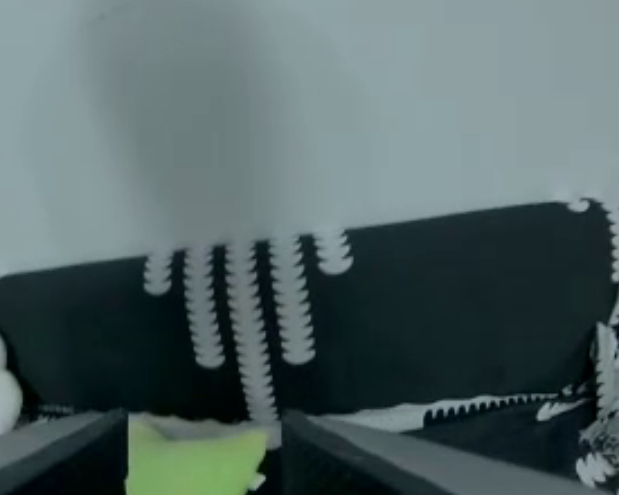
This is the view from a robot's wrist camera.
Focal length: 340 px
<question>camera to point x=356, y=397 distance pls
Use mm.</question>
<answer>Somewhere near 505 millimetres.</answer>
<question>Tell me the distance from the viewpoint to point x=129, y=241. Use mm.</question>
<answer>Around 492 millimetres.</answer>
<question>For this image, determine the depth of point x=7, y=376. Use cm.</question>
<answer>It's 44.5 centimetres away.</answer>
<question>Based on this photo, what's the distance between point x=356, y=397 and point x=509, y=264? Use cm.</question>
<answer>28.8 centimetres</answer>
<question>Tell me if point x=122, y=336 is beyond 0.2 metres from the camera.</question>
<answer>Yes</answer>
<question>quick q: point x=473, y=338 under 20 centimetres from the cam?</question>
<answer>No</answer>
